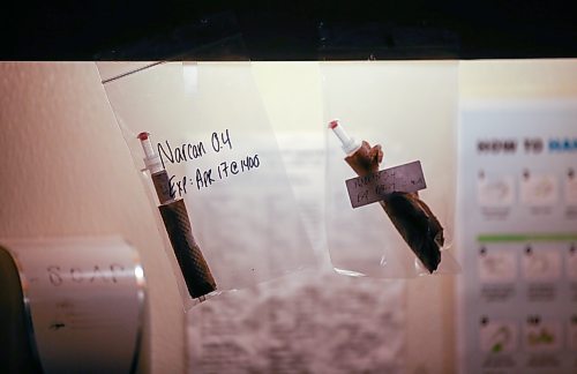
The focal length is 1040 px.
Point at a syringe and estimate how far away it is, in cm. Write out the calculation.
Position in the image: (178, 226)
Edges: (142, 133), (204, 294)
Span in pixels = √((204 − 142)² + (294 − 133)²) = 173 px
True span ≈ 13.2 cm
Depth = focal length × true span ÷ span in pixels = 1040 × 13.2 ÷ 173 = 79.4 cm
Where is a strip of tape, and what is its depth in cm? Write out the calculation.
Position in the image: (386, 184)
Edges: (349, 194), (421, 173)
Span in pixels = √((421 − 349)² + (194 − 173)²) = 75 px
True span ≈ 5.9 cm
Depth = focal length × true span ÷ span in pixels = 1040 × 5.9 ÷ 75 = 81.8 cm
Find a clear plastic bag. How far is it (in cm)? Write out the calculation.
Position in the image: (209, 171)
Edges: (158, 62), (262, 279)
Span in pixels = √((262 − 158)² + (279 − 62)²) = 241 px
True span ≈ 18.7 cm
Depth = focal length × true span ÷ span in pixels = 1040 × 18.7 ÷ 241 = 80.7 cm
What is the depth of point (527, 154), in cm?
84.5
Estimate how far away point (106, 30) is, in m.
0.794
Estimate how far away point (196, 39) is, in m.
0.796
